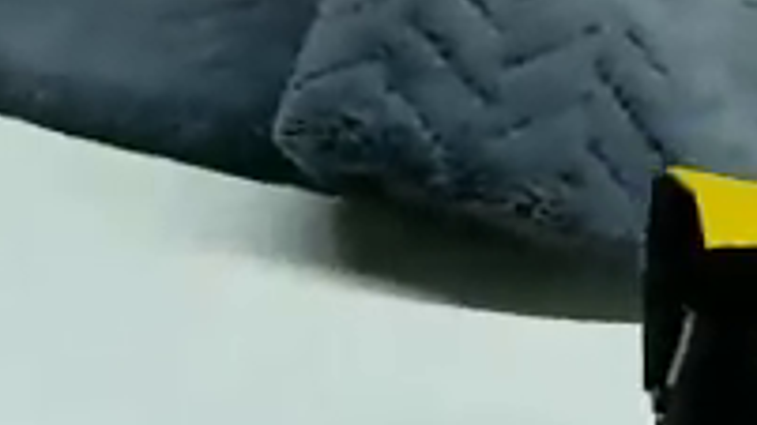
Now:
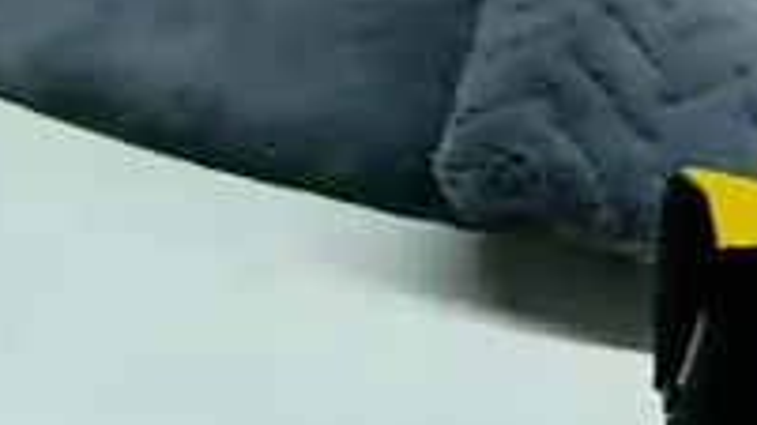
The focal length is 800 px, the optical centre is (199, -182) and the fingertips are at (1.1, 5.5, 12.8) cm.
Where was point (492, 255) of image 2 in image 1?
[345, 219]
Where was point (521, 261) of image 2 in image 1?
[374, 224]
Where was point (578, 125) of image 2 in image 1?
[412, 88]
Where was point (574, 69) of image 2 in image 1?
[411, 33]
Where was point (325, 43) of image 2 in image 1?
[189, 17]
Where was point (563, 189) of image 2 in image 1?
[397, 151]
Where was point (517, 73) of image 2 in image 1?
[356, 38]
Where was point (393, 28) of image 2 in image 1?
[258, 0]
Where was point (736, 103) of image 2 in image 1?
[585, 62]
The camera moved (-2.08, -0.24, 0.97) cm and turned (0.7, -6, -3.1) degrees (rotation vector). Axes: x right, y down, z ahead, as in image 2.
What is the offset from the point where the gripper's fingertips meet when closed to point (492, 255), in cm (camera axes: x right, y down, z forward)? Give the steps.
Match in image 1: (345, 219)
Lens distortion: too large to triangulate
Depth by eye ≈ 16.6 cm
Right of the camera ≈ 7.2 cm
Down from the camera ≈ 10.8 cm
From the fingertips = (right, down, depth) − fingertips = (7.2, 10.8, 16.6) − (1.1, 5.5, 12.8) = (6.1, 5.3, 3.8) cm
If I closed now, would that point be between the fingertips? no
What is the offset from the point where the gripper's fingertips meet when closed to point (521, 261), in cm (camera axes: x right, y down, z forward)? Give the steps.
Match in image 1: (374, 224)
Lens distortion: too large to triangulate
Depth by eye ≈ 16.2 cm
Right of the camera ≈ 7.8 cm
Down from the camera ≈ 10.8 cm
From the fingertips = (right, down, depth) − fingertips = (7.8, 10.8, 16.2) − (1.1, 5.5, 12.8) = (6.7, 5.3, 3.4) cm
If I closed now, would that point be between the fingertips? no
